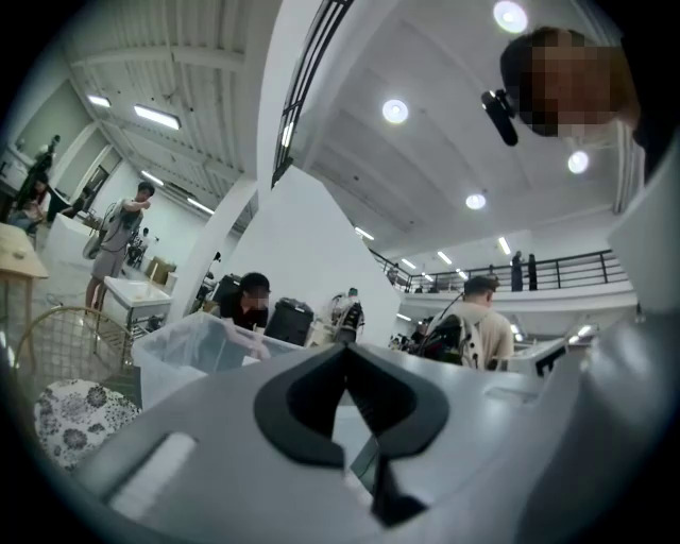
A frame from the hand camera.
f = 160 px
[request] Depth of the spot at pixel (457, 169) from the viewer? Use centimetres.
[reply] 400.6 centimetres.
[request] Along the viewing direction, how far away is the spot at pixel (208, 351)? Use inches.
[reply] Looks like 18.2 inches.
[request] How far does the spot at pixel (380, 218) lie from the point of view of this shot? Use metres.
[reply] Approximately 7.182 metres.
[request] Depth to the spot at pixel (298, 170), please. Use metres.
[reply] Close to 3.250 metres.
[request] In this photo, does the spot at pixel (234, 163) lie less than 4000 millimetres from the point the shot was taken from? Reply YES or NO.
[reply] YES
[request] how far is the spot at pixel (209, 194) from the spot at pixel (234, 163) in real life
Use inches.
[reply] Close to 83.7 inches.
